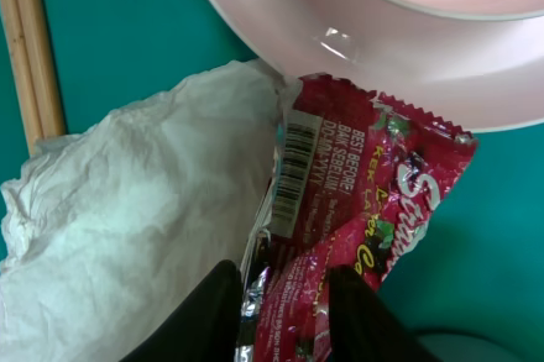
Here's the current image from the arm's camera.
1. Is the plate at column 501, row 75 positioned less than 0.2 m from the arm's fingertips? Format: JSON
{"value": true}
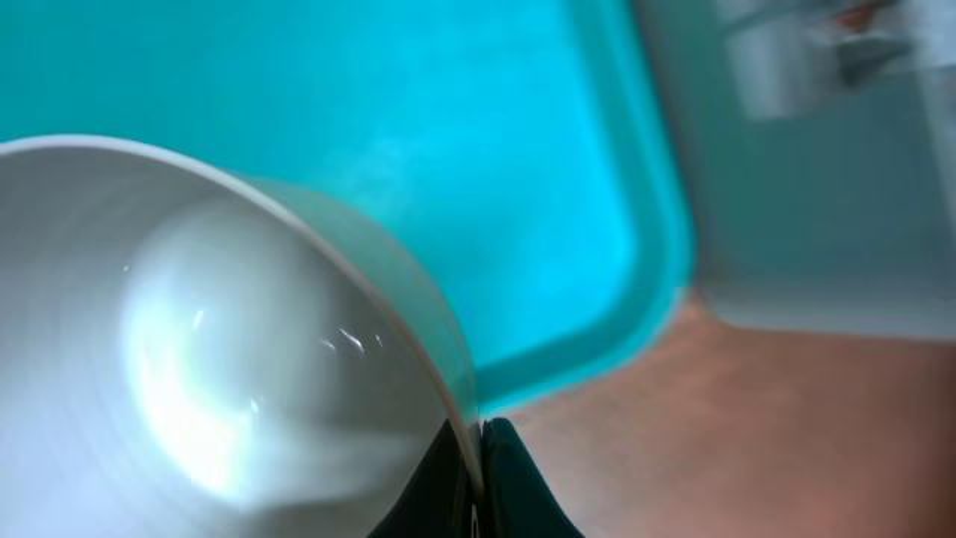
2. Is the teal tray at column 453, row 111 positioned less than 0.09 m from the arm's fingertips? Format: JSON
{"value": false}
